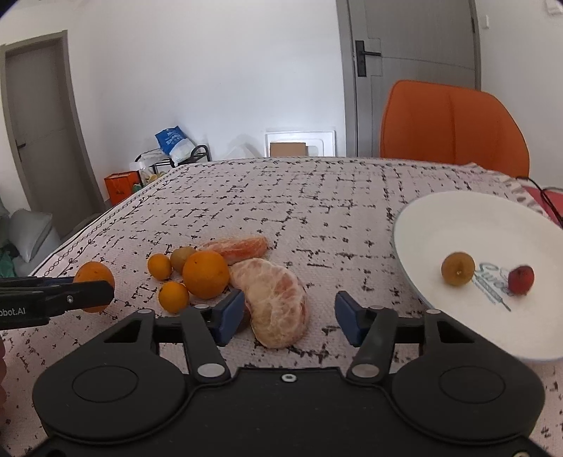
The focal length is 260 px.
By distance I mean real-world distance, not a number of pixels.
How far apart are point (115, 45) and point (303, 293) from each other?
8.374 ft

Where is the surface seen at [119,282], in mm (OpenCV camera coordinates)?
(-169, 50, 220)

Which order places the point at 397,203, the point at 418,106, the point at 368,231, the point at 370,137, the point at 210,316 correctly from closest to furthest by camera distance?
the point at 210,316, the point at 368,231, the point at 397,203, the point at 418,106, the point at 370,137

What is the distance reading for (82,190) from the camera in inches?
79.15

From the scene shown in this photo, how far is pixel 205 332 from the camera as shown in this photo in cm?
7.5

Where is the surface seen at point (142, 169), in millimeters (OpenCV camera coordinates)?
(-1151, -500, 1802)

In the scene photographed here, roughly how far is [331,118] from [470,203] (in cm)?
147.1

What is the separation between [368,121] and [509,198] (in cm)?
134.6

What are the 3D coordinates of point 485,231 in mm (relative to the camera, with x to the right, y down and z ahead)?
(195, -1, 208)

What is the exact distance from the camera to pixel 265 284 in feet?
0.613

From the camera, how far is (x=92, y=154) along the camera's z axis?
2.053 meters

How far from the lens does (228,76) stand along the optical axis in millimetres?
1508

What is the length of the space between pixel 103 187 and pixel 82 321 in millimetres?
2719

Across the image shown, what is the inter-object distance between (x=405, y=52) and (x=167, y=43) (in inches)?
64.41

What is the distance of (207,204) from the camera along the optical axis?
0.342 m

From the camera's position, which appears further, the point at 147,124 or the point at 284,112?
the point at 147,124

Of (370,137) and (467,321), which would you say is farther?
(370,137)

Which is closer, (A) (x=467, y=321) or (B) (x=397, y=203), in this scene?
(A) (x=467, y=321)

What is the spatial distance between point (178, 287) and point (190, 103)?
1896 mm

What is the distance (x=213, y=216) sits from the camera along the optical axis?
30.9 cm

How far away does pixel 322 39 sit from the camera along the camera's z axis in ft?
4.100

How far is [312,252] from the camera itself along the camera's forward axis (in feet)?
0.775

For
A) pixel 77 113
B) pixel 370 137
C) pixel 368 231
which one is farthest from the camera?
pixel 77 113
